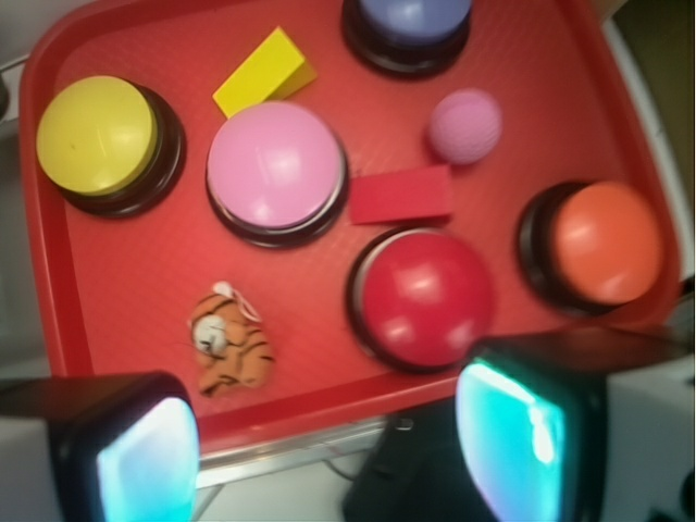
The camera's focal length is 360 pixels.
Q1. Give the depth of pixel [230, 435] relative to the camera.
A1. about 19.5 centimetres

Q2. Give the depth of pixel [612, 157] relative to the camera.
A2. about 24.6 centimetres

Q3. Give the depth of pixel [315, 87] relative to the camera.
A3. about 24.0 centimetres

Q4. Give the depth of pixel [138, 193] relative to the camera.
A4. about 21.3 centimetres

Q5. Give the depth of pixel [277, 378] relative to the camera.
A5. about 21.8 centimetres

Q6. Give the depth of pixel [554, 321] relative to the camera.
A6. about 22.7 centimetres

